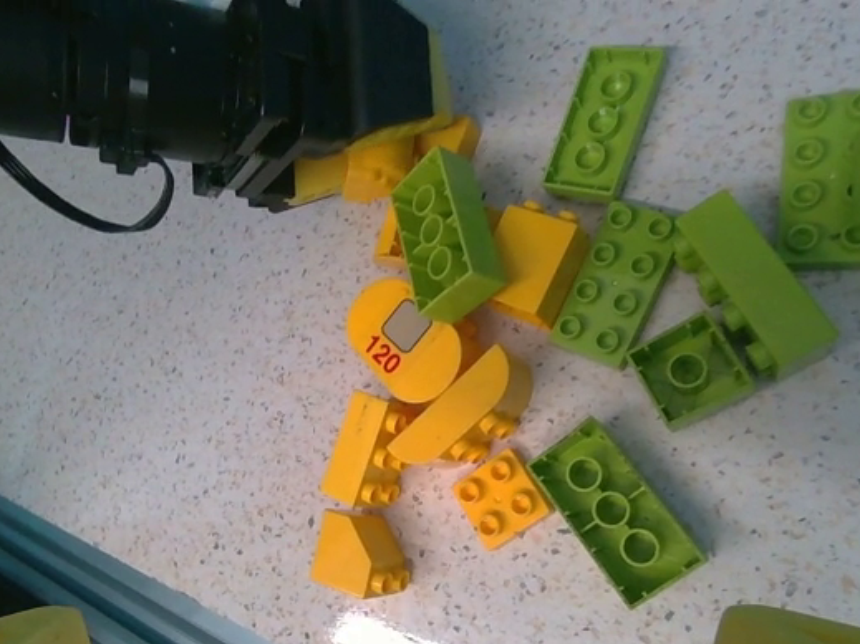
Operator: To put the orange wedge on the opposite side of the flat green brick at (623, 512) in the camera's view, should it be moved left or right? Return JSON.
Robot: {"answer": "right"}
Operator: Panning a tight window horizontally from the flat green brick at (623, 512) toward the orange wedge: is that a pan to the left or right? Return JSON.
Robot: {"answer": "left"}
